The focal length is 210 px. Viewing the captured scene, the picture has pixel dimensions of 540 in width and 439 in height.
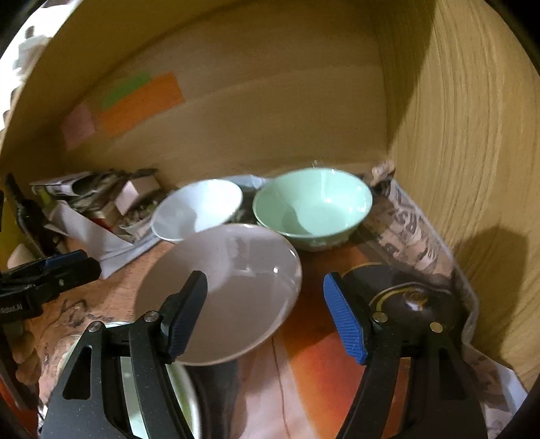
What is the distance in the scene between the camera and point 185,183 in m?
0.38

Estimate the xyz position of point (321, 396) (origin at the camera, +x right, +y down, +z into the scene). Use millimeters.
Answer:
(41, 124, 107)

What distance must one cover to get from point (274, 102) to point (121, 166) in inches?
13.66

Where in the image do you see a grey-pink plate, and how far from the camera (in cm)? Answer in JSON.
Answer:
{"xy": [230, 290], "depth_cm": 22.1}

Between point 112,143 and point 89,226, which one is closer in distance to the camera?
point 89,226

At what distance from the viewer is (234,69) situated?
245mm

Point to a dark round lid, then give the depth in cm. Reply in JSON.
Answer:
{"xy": [415, 301], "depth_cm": 15.4}

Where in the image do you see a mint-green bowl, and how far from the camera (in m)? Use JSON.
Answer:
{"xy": [314, 208], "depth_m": 0.293}

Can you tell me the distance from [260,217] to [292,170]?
0.14 m

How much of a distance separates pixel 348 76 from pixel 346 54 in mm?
35

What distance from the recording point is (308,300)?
0.19 m

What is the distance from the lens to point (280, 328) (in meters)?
0.17

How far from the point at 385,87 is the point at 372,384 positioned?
13.42 inches

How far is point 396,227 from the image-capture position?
9.21 inches

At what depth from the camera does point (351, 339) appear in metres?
0.07

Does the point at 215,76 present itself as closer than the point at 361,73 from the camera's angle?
No

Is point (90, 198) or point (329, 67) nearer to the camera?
point (329, 67)

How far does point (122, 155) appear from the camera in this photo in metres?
0.35

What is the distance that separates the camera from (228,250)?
0.23 metres

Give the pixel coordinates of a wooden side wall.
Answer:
(473, 169)

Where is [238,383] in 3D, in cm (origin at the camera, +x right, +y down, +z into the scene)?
(-2.2, 13.2, 13.5)

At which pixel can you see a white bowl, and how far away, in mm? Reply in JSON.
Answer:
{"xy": [197, 209], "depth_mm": 352}
